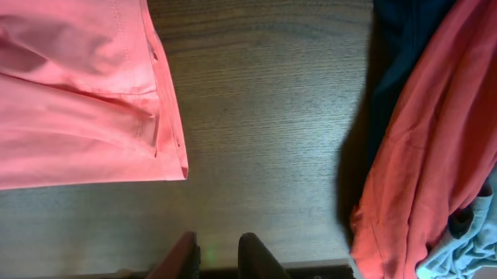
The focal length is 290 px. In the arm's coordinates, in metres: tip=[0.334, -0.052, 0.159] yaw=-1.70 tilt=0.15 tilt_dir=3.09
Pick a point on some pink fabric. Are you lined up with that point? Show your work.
Pink fabric: pixel (58, 110)
Spot straight below the gripper: (216, 72)
Offset right in the image ≈ -0.143 m
Offset up in the image ≈ -0.036 m
Image right, in the arm's axes = (cos(yaw), sin(yaw)) = (cos(-1.70), sin(-1.70)) = (-0.129, -0.992)
Image up, in the arm's axes = (-sin(yaw), cos(yaw)) = (0.992, -0.129)
Move = offset right * image right + offset up * image up = -0.143 * (-0.129, -0.992) + (-0.036) * (0.992, -0.129) = (-0.017, 0.146) m
Target = tip + move = (0.334, -0.052) + (-0.017, 0.146) = (0.317, 0.094) m
Length of the move = sqrt((-0.017)^2 + 0.146^2) = 0.147 m
Lined up (within 0.02 m)? 0.147 >= 0.02, so no
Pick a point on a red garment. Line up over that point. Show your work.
Red garment: pixel (436, 157)
Spot straight below the gripper: (216, 72)
Offset right in the image ≈ 0.177 m
Offset up in the image ≈ -0.053 m
Image right, in the arm's axes = (cos(yaw), sin(yaw)) = (cos(-1.70), sin(-1.70)) = (-0.129, -0.992)
Image up, in the arm's axes = (-sin(yaw), cos(yaw)) = (0.992, -0.129)
Move = offset right * image right + offset up * image up = 0.177 * (-0.129, -0.992) + (-0.053) * (0.992, -0.129) = (-0.075, -0.169) m
Target = tip + move = (0.334, -0.052) + (-0.075, -0.169) = (0.259, -0.221) m
Length of the move = sqrt((-0.075)^2 + (-0.169)^2) = 0.185 m
Lined up to begin with (within 0.02 m)? 0.185 >= 0.02, so no
